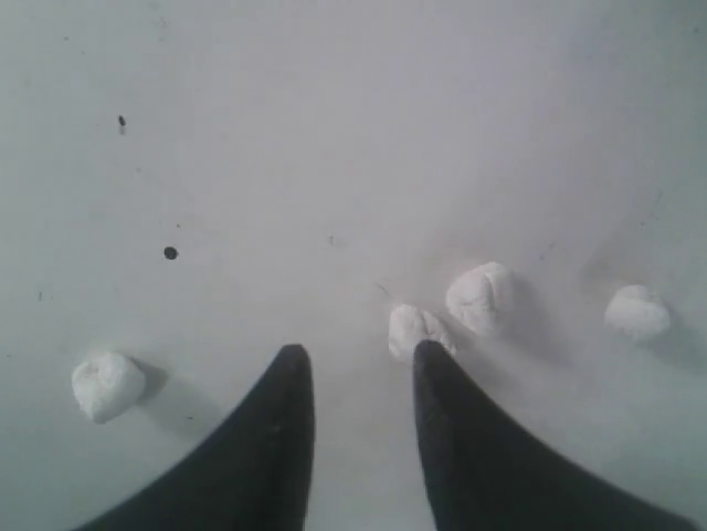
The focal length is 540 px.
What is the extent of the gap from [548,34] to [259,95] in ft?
0.282

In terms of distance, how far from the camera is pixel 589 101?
6.51 inches

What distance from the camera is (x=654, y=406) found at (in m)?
0.202

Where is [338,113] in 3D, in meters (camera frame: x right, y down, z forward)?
(-0.004, -0.039, 0.162)

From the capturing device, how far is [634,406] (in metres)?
0.202

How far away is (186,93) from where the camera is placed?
0.159m

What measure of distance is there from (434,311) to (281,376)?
0.307ft

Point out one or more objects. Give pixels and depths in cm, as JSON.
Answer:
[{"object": "white crumb", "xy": [411, 329], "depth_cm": 18.4}]

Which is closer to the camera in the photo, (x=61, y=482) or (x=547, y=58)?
(x=547, y=58)

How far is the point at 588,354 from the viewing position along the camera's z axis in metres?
0.193

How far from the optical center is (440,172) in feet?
0.557

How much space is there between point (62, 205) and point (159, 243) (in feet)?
0.099

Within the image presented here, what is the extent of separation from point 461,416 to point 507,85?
11.1cm

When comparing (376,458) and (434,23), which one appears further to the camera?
(376,458)

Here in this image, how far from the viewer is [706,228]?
18.0 centimetres

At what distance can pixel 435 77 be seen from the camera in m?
0.161

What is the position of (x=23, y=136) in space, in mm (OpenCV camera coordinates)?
(-96, -31, 160)

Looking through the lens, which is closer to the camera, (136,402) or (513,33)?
(513,33)
